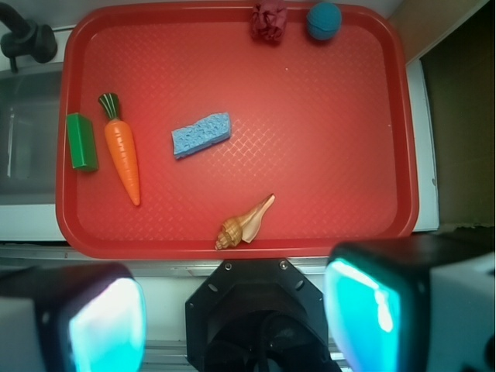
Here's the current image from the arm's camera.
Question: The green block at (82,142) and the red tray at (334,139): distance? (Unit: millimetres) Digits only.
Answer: 288

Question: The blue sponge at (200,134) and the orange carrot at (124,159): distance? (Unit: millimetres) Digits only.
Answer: 87

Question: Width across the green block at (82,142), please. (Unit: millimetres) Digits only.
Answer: 26

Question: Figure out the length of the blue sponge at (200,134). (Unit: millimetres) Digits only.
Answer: 69

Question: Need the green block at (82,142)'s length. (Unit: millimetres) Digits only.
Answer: 66

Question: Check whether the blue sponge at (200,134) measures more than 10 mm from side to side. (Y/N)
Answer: Y.

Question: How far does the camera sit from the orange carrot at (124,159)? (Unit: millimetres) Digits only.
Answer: 275

